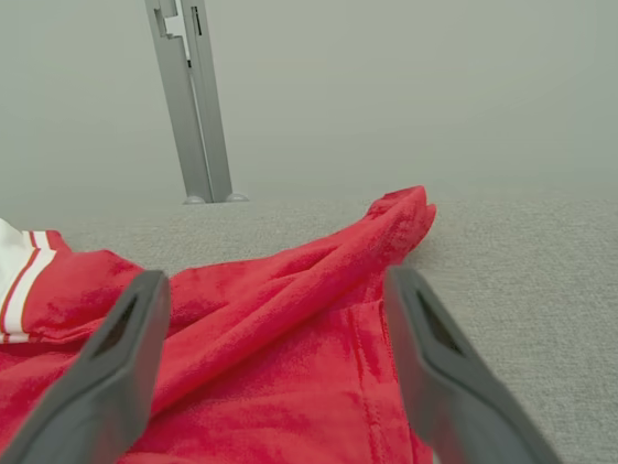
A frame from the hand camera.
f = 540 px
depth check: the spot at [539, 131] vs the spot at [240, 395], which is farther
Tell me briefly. It would be the spot at [539, 131].
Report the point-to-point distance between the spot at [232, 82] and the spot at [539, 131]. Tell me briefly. Just about 40.5 cm.
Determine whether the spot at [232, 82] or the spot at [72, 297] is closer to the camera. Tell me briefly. Pretty sure it's the spot at [72, 297].
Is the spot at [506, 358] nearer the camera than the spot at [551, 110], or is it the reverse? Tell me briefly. Should be the spot at [506, 358].
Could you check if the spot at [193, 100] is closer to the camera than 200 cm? yes
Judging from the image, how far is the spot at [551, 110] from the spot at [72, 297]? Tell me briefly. approx 64.4 cm
